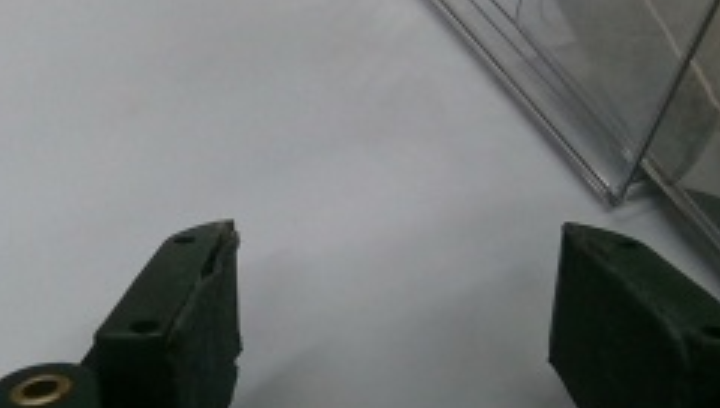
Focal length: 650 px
Q: Which of the point at <685, 196> and the point at <190, 70> is the camera farther from?
A: The point at <190, 70>, by depth.
Q: Which has the larger distance to the camera, the point at <280, 199> or the point at <343, 34>?
A: The point at <343, 34> is more distant.
Q: How far is the point at <424, 328> from where the picture was taken? In inches, please. A rough figure will do.
A: 5 inches from the camera.
Q: Can you see whether the point at <586, 190> or the point at <100, 388> is farther from the camera?
A: My answer is the point at <586, 190>.
Q: Estimate the real-world distance between the point at <190, 70> and the point at <424, 328>. In inches, please. A rough figure will do.
A: About 4 inches, straight-line.
